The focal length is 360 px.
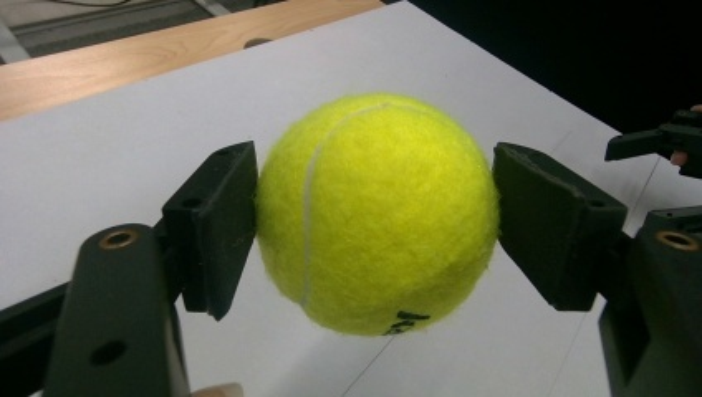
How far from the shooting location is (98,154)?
0.851 ft

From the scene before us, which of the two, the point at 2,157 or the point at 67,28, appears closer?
the point at 2,157

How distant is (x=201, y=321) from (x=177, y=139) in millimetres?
149

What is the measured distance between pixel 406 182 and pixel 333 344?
0.162 metres

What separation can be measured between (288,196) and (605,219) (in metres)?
0.070

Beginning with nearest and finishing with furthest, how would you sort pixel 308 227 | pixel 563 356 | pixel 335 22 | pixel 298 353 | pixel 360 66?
1. pixel 308 227
2. pixel 298 353
3. pixel 563 356
4. pixel 360 66
5. pixel 335 22

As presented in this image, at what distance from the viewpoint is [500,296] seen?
0.260 meters

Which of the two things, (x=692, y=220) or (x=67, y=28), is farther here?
(x=67, y=28)

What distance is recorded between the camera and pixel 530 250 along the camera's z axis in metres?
0.092

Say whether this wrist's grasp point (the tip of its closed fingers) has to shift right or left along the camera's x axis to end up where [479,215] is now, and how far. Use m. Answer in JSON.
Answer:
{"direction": "right", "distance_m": 0.027}

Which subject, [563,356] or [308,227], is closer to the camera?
[308,227]

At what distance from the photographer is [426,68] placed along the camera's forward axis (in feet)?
1.419

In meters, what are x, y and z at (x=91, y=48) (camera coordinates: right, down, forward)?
(-0.261, -0.151, 0.359)

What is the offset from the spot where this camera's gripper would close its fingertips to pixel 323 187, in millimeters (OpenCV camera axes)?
(-11, 2, -24)

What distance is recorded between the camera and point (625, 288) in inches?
2.84

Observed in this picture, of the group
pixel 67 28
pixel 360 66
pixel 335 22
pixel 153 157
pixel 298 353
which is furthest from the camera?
pixel 67 28

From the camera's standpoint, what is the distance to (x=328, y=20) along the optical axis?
499mm

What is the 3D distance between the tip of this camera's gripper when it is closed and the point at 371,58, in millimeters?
350

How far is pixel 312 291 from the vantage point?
0.300ft

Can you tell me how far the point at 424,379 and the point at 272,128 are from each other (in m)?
0.225

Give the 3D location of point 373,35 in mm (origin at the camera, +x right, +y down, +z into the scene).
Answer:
(28, -208, 455)

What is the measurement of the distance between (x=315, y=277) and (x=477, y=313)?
7.65 inches

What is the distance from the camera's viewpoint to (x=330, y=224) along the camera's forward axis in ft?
0.274

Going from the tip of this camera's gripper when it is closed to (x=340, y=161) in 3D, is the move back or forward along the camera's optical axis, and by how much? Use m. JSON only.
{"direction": "back", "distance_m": 0.025}

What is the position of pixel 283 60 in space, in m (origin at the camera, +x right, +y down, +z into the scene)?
(-0.070, -0.146, 0.377)

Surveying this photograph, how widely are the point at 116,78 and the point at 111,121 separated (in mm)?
90

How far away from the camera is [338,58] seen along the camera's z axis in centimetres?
40.2
